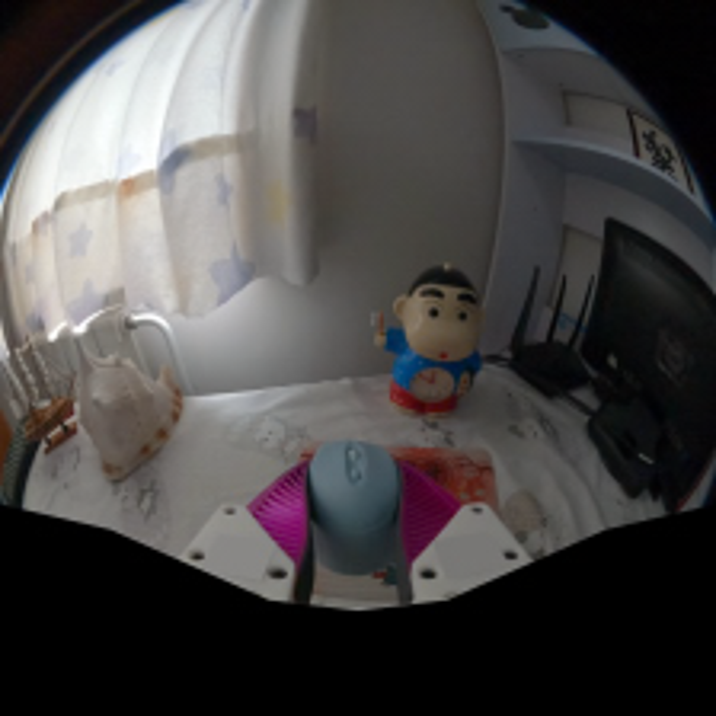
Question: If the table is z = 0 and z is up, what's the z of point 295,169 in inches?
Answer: Measured up from the table, point 295,169 is at 13.6 in.

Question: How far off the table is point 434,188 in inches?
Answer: Point 434,188 is 12.9 in above the table.

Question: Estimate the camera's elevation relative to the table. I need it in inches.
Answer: The lens's height over the table is 12.1 in.

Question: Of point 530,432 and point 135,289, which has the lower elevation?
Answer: The one that's lower is point 530,432.

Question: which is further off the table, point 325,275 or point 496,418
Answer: The one that's higher is point 325,275.

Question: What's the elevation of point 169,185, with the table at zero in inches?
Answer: Relative to the table, the height of point 169,185 is 13.8 in.

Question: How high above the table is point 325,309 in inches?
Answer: Point 325,309 is 1.1 in above the table.

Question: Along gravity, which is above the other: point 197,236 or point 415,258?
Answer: Of point 197,236 and point 415,258, point 197,236 is higher.

